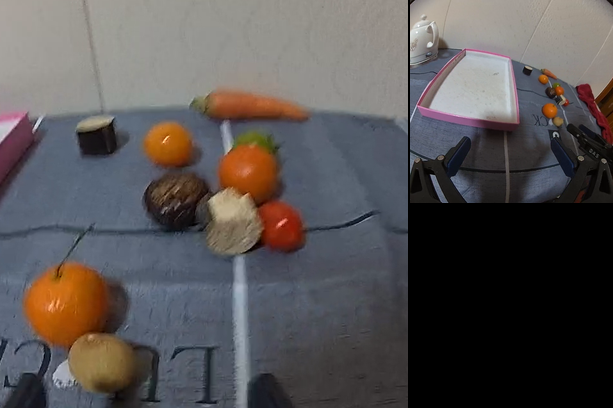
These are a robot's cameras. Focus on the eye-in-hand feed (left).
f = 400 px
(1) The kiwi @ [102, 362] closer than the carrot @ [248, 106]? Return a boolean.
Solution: True
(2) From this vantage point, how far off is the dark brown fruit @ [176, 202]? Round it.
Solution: 23 cm
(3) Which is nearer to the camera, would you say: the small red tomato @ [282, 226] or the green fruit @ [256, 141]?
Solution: The small red tomato
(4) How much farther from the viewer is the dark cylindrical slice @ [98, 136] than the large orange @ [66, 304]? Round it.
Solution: 16 cm
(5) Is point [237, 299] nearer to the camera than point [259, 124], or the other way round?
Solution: Point [237, 299]
